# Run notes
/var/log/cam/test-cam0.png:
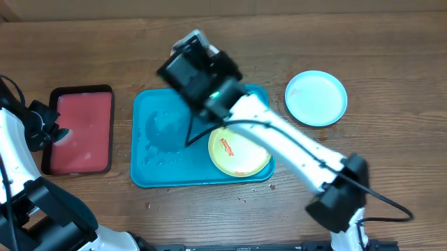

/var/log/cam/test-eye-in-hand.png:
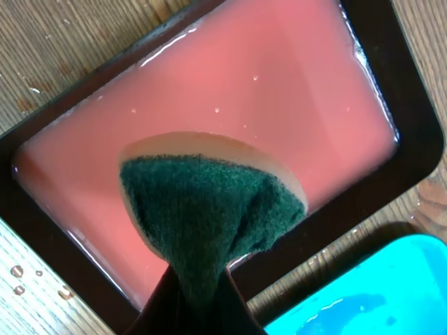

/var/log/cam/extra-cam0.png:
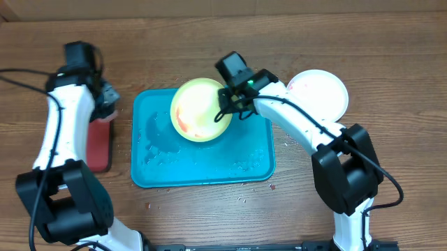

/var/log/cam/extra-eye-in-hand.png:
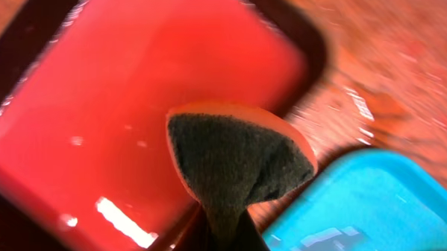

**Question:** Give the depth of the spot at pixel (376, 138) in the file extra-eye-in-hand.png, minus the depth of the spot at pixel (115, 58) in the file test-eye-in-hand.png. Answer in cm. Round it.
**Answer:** 4 centimeters

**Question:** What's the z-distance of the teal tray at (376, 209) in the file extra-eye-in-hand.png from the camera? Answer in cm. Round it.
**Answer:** 20 centimeters

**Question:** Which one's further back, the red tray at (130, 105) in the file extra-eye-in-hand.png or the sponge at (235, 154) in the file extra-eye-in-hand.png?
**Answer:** the red tray

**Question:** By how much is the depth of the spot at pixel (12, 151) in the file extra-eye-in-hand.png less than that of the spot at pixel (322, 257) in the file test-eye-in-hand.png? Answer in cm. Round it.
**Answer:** 8 centimeters

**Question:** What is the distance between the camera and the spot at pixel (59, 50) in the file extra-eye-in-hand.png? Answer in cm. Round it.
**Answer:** 20 centimeters

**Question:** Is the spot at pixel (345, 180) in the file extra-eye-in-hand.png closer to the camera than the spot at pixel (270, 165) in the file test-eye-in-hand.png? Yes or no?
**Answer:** yes

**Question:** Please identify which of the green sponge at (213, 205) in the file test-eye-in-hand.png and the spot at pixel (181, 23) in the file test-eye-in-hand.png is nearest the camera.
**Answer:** the green sponge at (213, 205) in the file test-eye-in-hand.png

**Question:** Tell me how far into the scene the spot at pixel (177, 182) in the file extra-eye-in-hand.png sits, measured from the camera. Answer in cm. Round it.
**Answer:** 20 centimeters

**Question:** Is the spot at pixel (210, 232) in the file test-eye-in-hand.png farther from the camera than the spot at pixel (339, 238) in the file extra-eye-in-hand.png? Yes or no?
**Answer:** no

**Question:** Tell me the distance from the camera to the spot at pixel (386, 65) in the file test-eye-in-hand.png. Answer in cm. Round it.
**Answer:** 23 centimeters

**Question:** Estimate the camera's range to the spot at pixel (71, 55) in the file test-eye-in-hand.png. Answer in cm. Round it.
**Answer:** 19 centimeters

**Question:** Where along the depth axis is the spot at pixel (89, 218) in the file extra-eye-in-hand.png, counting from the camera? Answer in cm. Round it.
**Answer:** 21 centimeters

